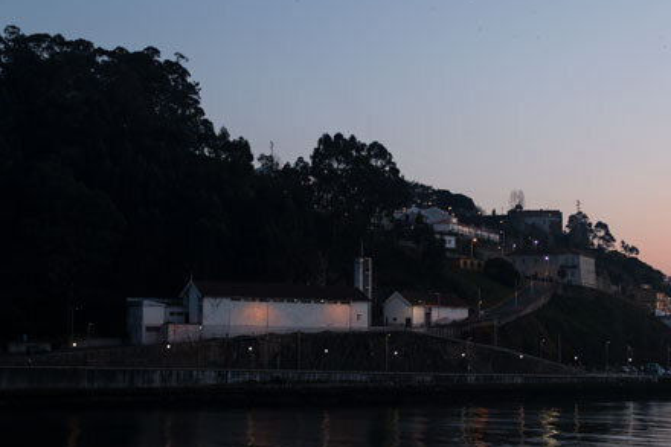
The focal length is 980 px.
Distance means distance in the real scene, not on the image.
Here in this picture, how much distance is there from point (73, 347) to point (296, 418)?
75.6 ft

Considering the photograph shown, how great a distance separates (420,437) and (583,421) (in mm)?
15754

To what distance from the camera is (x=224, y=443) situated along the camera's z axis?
46836mm

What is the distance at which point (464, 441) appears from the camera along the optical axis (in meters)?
48.6

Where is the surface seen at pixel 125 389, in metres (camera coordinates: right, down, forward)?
(-14.56, 11.67, 69.78)

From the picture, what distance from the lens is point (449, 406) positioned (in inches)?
3084

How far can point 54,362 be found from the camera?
230 ft

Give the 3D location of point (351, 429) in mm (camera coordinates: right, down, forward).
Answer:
(913, 11648, 55143)

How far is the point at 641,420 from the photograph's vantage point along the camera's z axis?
6375 centimetres

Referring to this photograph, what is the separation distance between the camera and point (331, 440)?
48.9 meters

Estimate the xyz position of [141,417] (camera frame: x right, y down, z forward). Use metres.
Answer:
(-11.93, 12.00, 61.52)

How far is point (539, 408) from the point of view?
77.6 meters

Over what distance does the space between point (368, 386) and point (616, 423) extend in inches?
961

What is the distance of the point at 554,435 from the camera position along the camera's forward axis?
5189 cm

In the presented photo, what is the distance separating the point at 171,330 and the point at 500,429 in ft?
111

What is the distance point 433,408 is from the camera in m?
76.3

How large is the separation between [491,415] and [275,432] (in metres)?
21.1
